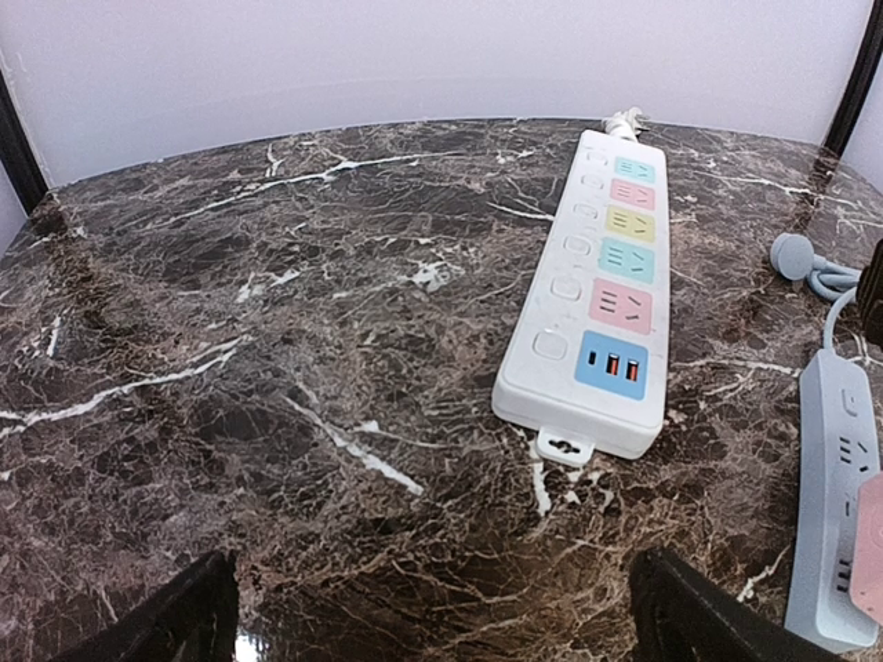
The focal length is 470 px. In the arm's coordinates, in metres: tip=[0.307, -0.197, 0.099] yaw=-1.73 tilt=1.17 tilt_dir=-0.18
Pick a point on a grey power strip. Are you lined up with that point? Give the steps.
Grey power strip: at (838, 426)
Where the gripper would land, going straight down: (430, 633)
Gap right in the image ~ 0.216 m
Gap up in the image ~ 0.064 m
Image right, in the arm's axes = (cos(yaw), sin(yaw)) = (cos(-1.73), sin(-1.73)) = (-0.159, -0.987)
Image up, in the arm's axes = (-sin(yaw), cos(yaw)) = (0.987, -0.159)
Move = gap right * image right + gap up * image up = 0.216 * (-0.159, -0.987) + 0.064 * (0.987, -0.159) = (0.029, -0.223) m
Goal = tip + move = (0.307, -0.197) + (0.029, -0.223) = (0.336, -0.420) m
Distance to move = sqrt(0.029**2 + (-0.223)**2) = 0.225 m
Lined up (within 0.02 m)? 0.225 >= 0.02, so no
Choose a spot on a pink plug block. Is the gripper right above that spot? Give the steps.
Pink plug block: at (621, 306)
Where the gripper would land, going straight down: (430, 633)
Gap right in the image ~ 0.100 m
Gap up in the image ~ 0.147 m
Image right, in the arm's axes = (cos(yaw), sin(yaw)) = (cos(-1.73), sin(-1.73)) = (-0.159, -0.987)
Image up, in the arm's axes = (-sin(yaw), cos(yaw)) = (0.987, -0.159)
Move = gap right * image right + gap up * image up = 0.100 * (-0.159, -0.987) + 0.147 * (0.987, -0.159) = (0.129, -0.122) m
Goal = tip + move = (0.307, -0.197) + (0.129, -0.122) = (0.436, -0.319) m
Distance to move = sqrt(0.129**2 + (-0.122)**2) = 0.178 m
Lined up (within 0.02 m)? 0.178 >= 0.02, so no
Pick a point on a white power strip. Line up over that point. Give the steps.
White power strip: at (584, 371)
Where the gripper would land, going straight down: (430, 633)
Gap right in the image ~ 0.069 m
Gap up in the image ~ 0.104 m
Image right, in the arm's axes = (cos(yaw), sin(yaw)) = (cos(-1.73), sin(-1.73)) = (-0.159, -0.987)
Image up, in the arm's axes = (-sin(yaw), cos(yaw)) = (0.987, -0.159)
Move = gap right * image right + gap up * image up = 0.069 * (-0.159, -0.987) + 0.104 * (0.987, -0.159) = (0.092, -0.085) m
Goal = tip + move = (0.307, -0.197) + (0.092, -0.085) = (0.399, -0.282) m
Distance to move = sqrt(0.092**2 + (-0.085)**2) = 0.125 m
Lined up before the move (within 0.02 m)? 0.125 >= 0.02, so no
